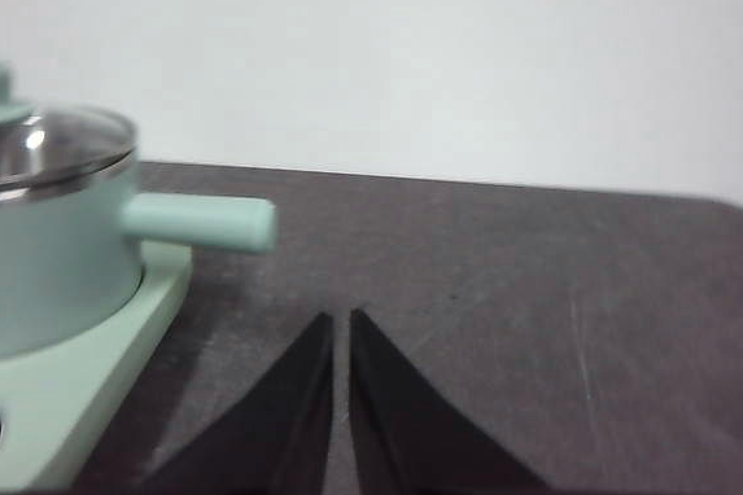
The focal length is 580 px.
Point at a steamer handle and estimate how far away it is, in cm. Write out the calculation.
Pixel: (199, 222)
Edges: (122, 214), (276, 227)
Span in pixels = √((276 - 122)² + (227 - 214)²) = 155 px
Real span ≈ 8.4 cm
Distance from the camera = focal length × real span / span in pixels = 580 × 8.4 / 155 = 31.4 cm
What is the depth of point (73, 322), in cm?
30.8
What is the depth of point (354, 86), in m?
0.713
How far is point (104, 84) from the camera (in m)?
0.733
